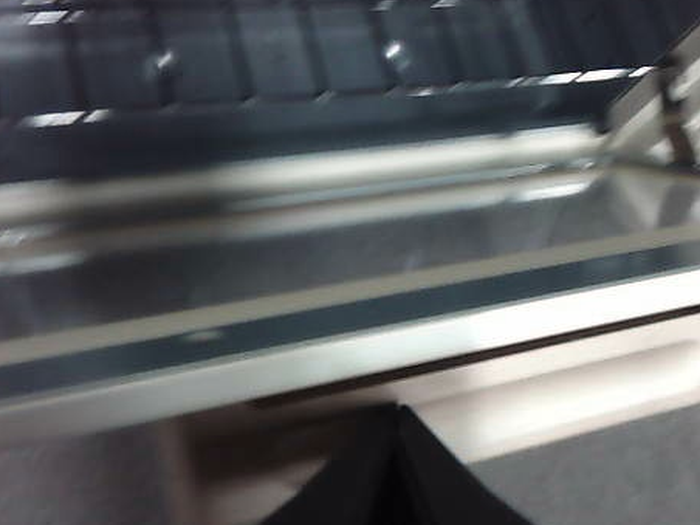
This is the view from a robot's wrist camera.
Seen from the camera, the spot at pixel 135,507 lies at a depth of 27 cm.
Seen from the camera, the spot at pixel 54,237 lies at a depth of 24 cm.
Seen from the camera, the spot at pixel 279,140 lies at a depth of 25 cm.
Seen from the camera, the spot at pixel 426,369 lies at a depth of 16 cm.
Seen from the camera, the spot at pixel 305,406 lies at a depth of 16 cm.
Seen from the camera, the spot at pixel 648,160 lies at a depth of 26 cm.
